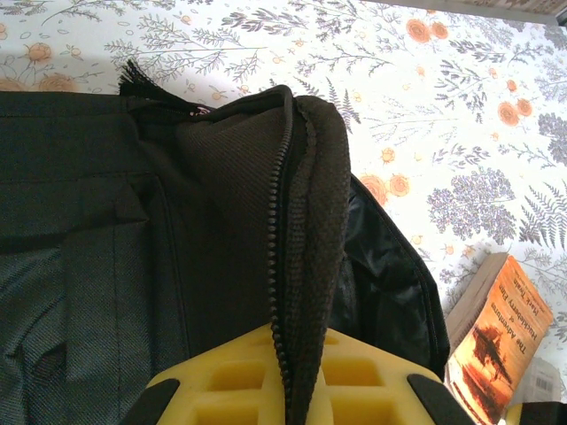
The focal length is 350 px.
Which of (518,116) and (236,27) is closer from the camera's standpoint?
(236,27)

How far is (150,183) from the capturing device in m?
0.284

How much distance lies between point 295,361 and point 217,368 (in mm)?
17

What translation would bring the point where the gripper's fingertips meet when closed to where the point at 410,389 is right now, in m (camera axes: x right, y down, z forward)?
(0.020, -0.004, -0.034)

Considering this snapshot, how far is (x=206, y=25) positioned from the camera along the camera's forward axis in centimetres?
38.2

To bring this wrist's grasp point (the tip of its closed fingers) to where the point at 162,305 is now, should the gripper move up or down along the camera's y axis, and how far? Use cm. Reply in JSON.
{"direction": "down", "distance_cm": 3.4}

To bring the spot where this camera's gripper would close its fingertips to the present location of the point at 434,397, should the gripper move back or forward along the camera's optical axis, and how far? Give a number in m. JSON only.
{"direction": "back", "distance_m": 0.036}

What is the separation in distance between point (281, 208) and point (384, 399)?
41 millimetres

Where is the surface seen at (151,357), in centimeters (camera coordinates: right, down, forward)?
(-9.4, 10.0, 23.8)

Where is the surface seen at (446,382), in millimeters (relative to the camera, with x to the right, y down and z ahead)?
(158, 167, 338)

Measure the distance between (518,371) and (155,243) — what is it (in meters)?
0.407

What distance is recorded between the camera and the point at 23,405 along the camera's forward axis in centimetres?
21.6

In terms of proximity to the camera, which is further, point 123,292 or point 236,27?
point 236,27

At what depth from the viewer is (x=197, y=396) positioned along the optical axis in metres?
0.061

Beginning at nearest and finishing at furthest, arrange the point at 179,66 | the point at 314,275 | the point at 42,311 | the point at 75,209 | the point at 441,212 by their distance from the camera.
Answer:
the point at 314,275
the point at 42,311
the point at 75,209
the point at 179,66
the point at 441,212

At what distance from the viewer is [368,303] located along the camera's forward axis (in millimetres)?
293

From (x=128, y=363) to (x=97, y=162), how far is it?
157 mm

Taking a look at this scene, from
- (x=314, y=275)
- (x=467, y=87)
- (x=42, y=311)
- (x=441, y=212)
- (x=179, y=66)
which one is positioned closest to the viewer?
(x=314, y=275)

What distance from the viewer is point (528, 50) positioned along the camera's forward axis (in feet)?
1.837

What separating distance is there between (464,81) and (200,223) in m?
0.442

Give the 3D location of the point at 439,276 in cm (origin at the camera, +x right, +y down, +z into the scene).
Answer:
(17.8, 7.4, 40.0)

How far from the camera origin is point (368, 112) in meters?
0.425

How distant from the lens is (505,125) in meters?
0.499

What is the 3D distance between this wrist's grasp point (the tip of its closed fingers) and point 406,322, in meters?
0.209

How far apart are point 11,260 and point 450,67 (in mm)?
553

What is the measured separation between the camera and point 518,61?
1.789 ft

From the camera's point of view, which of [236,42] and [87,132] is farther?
[236,42]
